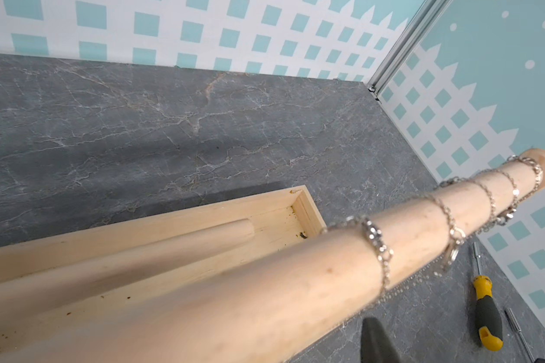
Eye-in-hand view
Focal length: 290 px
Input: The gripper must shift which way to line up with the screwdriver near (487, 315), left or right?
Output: Confirmed: right.
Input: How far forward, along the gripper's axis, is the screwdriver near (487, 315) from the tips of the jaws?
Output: 22.6 centimetres ahead.
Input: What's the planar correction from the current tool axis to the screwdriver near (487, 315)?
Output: Move the gripper 24.6 centimetres to the right and 27.0 centimetres down.
